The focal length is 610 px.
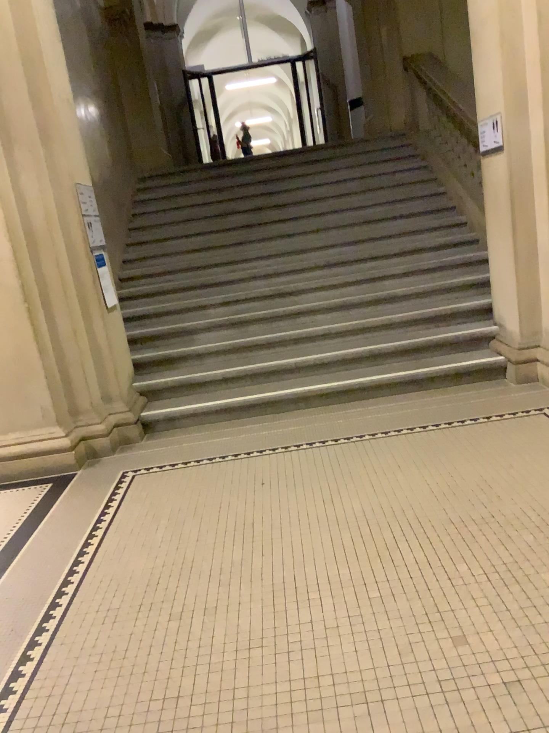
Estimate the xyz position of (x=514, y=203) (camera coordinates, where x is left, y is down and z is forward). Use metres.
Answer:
(-1.62, -1.04, 4.09)

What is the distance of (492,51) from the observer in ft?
13.5

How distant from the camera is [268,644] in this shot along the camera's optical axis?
2.04m

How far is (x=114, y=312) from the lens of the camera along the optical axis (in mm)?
4555

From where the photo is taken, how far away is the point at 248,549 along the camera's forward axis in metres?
2.65

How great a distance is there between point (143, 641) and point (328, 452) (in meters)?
1.70

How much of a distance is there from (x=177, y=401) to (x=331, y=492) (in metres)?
1.85

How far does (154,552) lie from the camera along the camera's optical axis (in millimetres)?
2744

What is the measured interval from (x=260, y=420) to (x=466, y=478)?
166cm

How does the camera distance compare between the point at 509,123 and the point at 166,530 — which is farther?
the point at 509,123

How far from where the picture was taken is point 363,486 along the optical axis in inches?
121

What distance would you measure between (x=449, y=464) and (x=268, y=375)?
74.2 inches

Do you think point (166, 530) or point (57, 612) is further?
point (166, 530)

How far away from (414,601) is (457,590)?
0.16 m

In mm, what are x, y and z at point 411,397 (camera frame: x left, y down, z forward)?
(-980, 279, 4305)

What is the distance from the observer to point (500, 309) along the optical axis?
4.53 meters

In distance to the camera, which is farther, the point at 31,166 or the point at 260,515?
the point at 31,166

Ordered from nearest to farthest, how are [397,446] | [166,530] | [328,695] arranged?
[328,695]
[166,530]
[397,446]

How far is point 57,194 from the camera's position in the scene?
4.00m

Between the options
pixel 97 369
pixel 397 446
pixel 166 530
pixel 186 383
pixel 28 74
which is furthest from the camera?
pixel 186 383

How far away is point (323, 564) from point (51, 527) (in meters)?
1.54

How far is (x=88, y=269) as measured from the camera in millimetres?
4219

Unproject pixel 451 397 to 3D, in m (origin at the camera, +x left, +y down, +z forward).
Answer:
(-1.21, 0.27, 4.14)
